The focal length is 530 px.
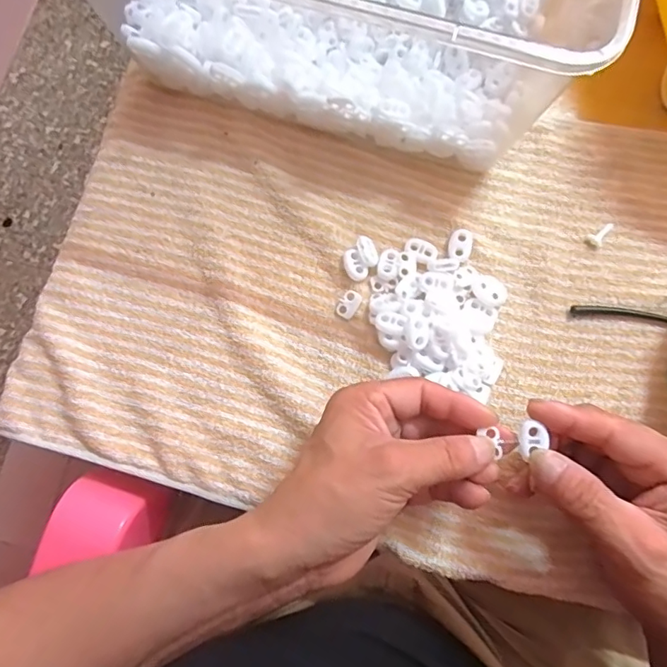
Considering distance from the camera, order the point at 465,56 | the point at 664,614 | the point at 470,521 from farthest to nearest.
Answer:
the point at 465,56, the point at 470,521, the point at 664,614

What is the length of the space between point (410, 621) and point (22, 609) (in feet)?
0.81

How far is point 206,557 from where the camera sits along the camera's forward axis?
9.98 inches

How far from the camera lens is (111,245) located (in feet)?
1.20

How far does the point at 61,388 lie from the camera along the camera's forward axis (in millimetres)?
341

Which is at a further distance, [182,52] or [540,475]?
[182,52]

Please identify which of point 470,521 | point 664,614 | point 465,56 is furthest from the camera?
point 465,56

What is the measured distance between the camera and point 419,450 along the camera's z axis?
258 mm

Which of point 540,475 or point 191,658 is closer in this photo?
point 540,475

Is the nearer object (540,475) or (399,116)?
(540,475)

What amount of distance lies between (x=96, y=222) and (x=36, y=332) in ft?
0.28

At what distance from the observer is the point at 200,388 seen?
343mm

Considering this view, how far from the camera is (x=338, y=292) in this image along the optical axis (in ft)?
1.16

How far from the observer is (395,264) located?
0.35 meters

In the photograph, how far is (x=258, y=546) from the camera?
0.808 ft

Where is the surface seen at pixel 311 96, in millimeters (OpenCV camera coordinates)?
(-14, -153, 341)

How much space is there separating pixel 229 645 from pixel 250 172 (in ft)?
1.07

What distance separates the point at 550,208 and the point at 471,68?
11.2cm

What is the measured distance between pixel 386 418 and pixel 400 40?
10.80 inches

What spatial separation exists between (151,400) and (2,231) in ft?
2.49

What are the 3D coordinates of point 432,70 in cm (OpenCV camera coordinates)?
(7.0, -18.5, 36.9)

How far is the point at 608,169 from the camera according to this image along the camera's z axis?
1.228 ft

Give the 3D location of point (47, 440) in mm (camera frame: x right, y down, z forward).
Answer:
(-181, 68, 334)
